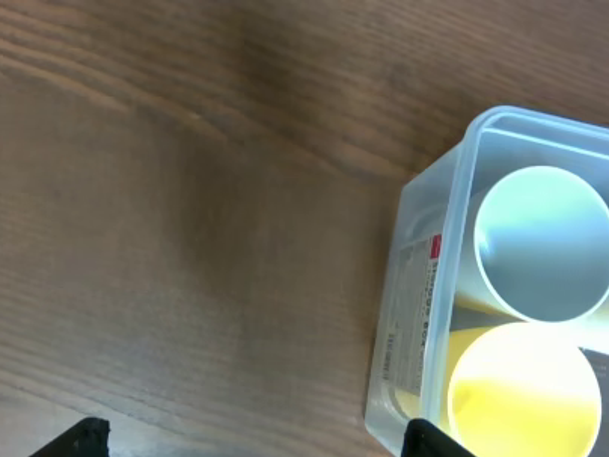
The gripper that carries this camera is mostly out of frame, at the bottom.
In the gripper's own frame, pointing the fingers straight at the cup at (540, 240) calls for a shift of 15.6 cm to the right and 2.6 cm down.
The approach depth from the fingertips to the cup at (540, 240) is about 16.9 cm.
